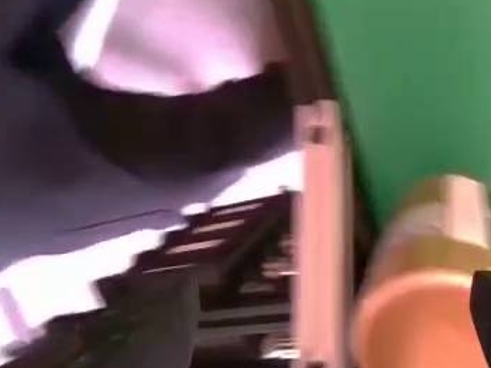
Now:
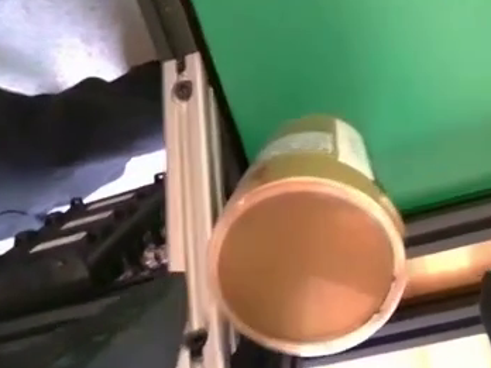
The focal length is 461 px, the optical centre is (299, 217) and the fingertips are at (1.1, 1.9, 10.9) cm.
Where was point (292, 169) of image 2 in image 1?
[418, 257]
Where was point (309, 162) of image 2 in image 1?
[430, 248]
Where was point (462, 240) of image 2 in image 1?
out of view
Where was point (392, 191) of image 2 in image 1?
out of view
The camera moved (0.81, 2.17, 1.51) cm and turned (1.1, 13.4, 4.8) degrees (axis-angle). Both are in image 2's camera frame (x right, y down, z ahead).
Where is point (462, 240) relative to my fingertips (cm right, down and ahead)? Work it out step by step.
Same point in image 1: out of view, so can't triangulate
Estimated depth ≈ 23.0 cm
Right of the camera = (x - centre x) · depth / focal length = (462 - 299) · 23.0 / 461 = 8.1 cm
Down from the camera = (y - centre y) · depth / focal length = (240 - 217) · 23.0 / 461 = 1.1 cm
From the fingertips = (right, down, depth) - fingertips = (8.1, 1.1, 23.0) - (1.1, 1.9, 10.9) = (7.0, -0.8, 12.1) cm
Between the fingers? no
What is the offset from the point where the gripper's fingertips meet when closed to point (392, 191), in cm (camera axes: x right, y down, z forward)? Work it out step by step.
Same point in image 1: out of view, so can't triangulate
Estimated depth ≈ 23.6 cm
Right of the camera = (x - centre x) · depth / focal length = (392 - 299) · 23.6 / 461 = 4.8 cm
Down from the camera = (y - centre y) · depth / focal length = (191 - 217) · 23.6 / 461 = -1.3 cm
From the fingertips = (right, down, depth) - fingertips = (4.8, -1.3, 23.6) - (1.1, 1.9, 10.9) = (3.7, -3.2, 12.7) cm
Between the fingers? no
